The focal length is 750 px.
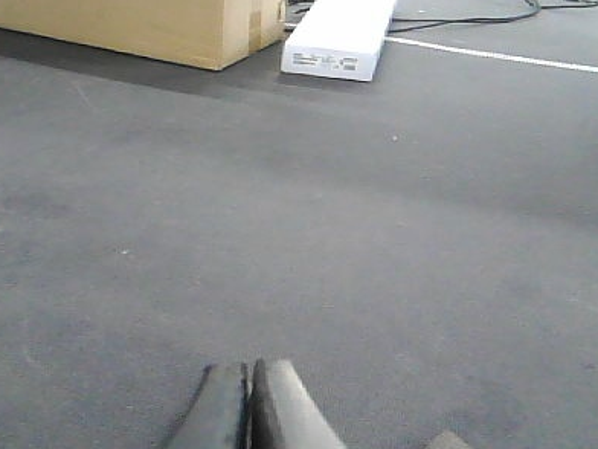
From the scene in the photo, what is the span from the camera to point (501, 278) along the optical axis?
2.151 feet

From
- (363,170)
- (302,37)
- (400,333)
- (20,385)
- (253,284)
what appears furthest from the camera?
(302,37)

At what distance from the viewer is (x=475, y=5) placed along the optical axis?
1707mm

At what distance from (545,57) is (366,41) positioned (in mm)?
363

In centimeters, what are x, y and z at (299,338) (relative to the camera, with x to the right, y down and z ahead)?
(0.0, 8.4, 55.5)

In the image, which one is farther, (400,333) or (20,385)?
(400,333)

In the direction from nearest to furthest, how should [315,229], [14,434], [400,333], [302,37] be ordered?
[14,434]
[400,333]
[315,229]
[302,37]

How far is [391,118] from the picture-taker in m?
1.00

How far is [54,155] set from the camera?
0.81m

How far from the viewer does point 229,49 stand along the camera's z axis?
113.4 centimetres

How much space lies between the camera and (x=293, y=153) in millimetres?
871

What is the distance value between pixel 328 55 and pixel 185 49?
21.5 cm

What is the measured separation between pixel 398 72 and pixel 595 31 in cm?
55.0

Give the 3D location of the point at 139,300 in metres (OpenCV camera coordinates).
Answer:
(-0.124, 0.059, 0.579)

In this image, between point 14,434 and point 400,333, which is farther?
point 400,333

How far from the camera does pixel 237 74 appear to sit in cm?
112.6

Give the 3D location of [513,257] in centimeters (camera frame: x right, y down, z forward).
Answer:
(19.1, 3.0, 69.3)

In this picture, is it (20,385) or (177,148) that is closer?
(20,385)

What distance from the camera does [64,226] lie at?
67.1cm

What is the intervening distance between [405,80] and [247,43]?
25.1 cm

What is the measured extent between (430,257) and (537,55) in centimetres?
78.8

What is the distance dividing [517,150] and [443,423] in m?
0.52

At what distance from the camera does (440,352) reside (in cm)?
55.5
